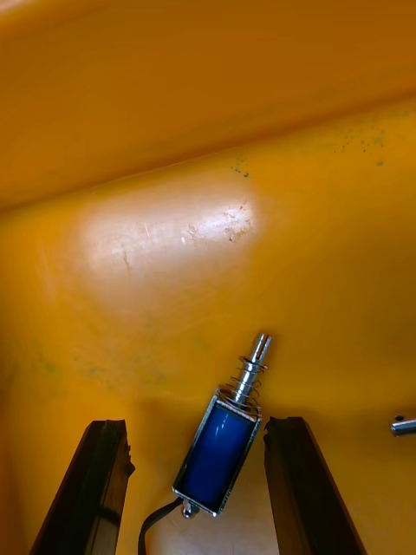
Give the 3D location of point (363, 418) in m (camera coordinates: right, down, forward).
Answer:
(0.048, 0.044, 0.098)

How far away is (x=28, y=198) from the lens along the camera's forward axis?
0.117 m

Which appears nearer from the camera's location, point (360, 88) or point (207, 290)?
point (360, 88)

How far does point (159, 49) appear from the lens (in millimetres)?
60

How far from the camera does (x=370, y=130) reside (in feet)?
0.315

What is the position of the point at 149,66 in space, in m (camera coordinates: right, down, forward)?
(-0.010, -0.038, 0.064)

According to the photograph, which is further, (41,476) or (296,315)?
(41,476)

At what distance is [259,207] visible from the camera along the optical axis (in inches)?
4.09

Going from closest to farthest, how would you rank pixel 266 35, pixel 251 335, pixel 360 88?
pixel 266 35, pixel 360 88, pixel 251 335

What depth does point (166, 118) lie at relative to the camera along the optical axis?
8.3 cm

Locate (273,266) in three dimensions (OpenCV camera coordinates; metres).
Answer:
(0.022, -0.001, 0.103)

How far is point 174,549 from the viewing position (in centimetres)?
11.3

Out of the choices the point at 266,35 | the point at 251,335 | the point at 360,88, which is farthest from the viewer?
the point at 251,335

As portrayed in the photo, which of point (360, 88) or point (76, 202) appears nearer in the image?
point (360, 88)

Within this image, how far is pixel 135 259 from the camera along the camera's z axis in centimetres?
11.4

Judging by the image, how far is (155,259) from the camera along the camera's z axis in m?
0.112

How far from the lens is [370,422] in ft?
0.322

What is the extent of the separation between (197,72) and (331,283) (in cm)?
6.7

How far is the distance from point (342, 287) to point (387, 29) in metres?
0.062

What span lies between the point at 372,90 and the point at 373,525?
12.2 cm

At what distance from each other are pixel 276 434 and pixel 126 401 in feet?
0.173

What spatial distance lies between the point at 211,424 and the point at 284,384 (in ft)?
0.083

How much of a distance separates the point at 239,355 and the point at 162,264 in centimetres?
3.8
